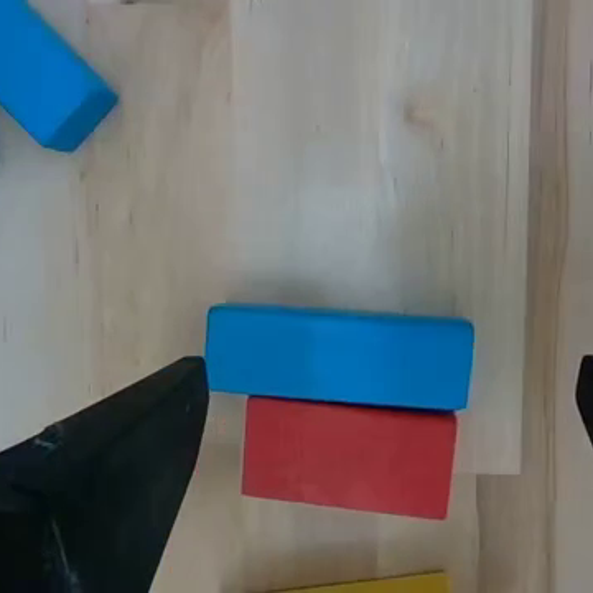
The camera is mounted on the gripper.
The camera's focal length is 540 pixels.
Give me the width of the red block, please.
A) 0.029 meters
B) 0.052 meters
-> A) 0.029 meters
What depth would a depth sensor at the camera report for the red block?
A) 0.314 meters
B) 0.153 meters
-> B) 0.153 meters
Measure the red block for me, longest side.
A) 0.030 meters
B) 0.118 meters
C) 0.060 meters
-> C) 0.060 meters
